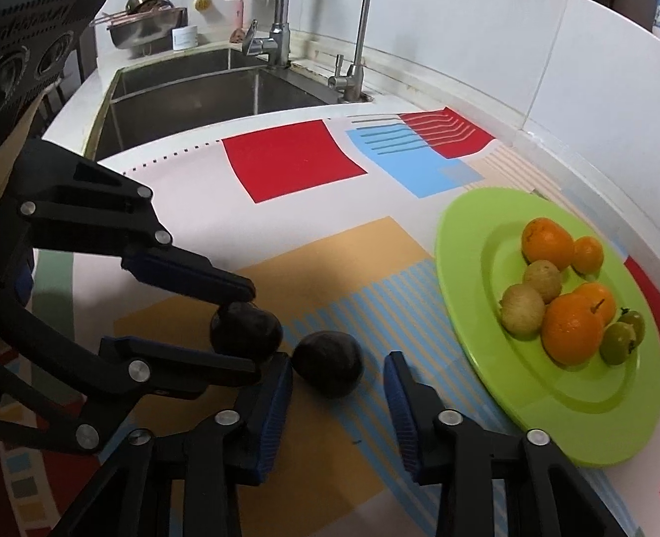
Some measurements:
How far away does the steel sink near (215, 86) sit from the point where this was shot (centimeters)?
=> 52.6 centimeters
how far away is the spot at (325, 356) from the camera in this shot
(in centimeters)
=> 11.0 centimeters
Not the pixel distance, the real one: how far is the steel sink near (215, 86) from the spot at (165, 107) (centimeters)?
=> 11.2 centimeters
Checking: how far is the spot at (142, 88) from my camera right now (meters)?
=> 0.693 meters
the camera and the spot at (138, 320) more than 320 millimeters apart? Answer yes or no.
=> no
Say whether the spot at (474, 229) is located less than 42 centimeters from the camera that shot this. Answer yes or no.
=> yes
